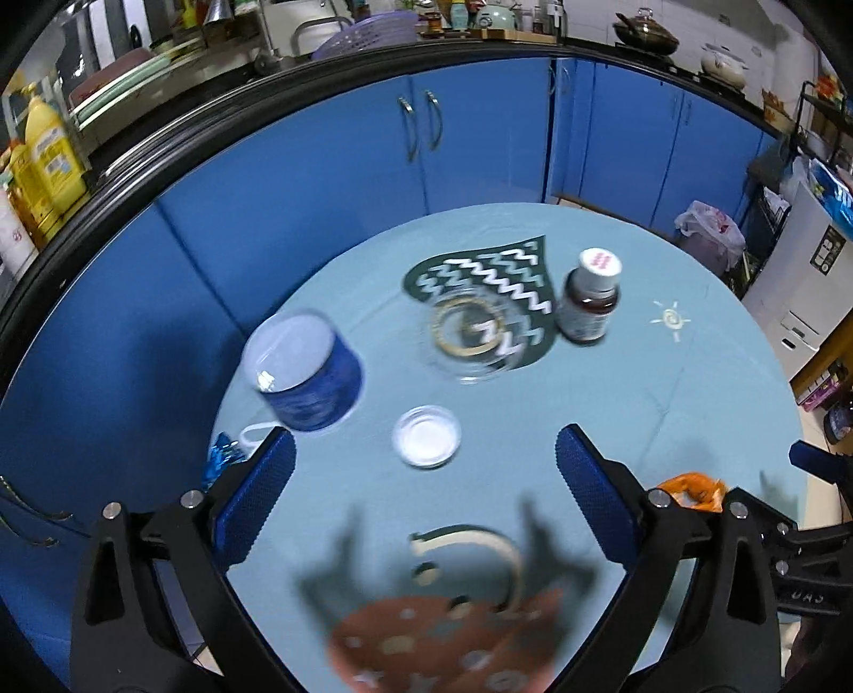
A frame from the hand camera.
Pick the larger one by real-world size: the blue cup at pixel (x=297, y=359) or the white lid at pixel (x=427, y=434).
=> the blue cup
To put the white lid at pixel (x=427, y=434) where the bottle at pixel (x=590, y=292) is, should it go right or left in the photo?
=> right
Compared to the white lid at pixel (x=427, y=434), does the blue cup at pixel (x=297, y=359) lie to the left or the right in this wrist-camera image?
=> left
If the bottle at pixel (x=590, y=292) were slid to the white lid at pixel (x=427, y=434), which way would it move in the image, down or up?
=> down
